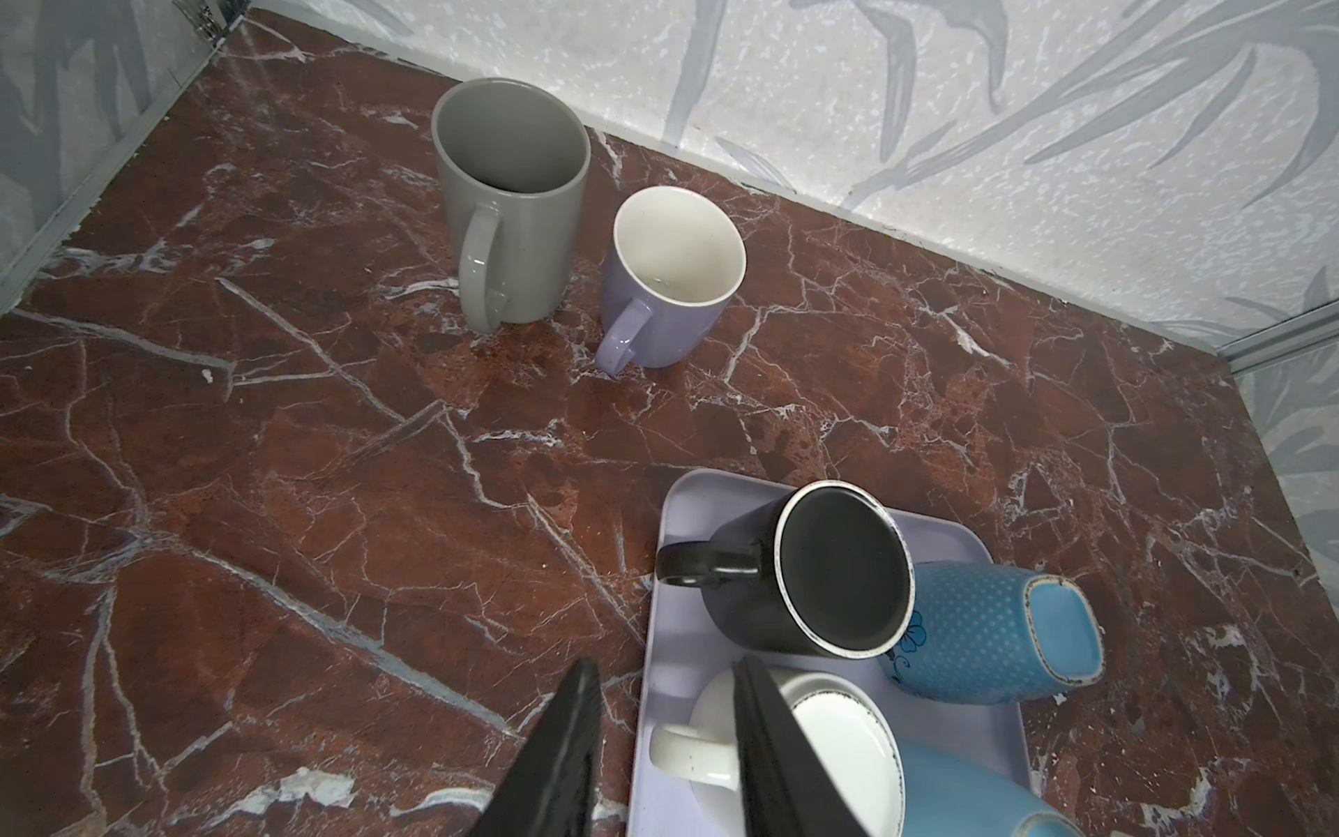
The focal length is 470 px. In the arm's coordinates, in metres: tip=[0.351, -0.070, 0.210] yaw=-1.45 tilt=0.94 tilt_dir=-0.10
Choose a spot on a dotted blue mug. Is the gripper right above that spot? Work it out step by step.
Dotted blue mug: pixel (992, 630)
Where the gripper would land: (559, 667)
Offset right in the picture ≈ 0.218 m
Offset up in the picture ≈ 0.016 m
Picture right, in the arm's axes = (cos(yaw), sin(yaw)) = (cos(-1.45), sin(-1.45)) = (0.121, -0.993)
Picture up, in the arm's axes = (-sin(yaw), cos(yaw)) = (0.993, 0.121)
Move = offset right × picture right + offset up × picture up = 0.218 × (0.121, -0.993) + 0.016 × (0.993, 0.121) = (0.042, -0.215) m
Target = tip + move = (0.351, -0.070) + (0.042, -0.215) = (0.393, -0.285) m
Length of the move = √(0.042² + (-0.215)²) = 0.219 m
Lined up (within 0.02 m)? 0.219 ≥ 0.02, so no
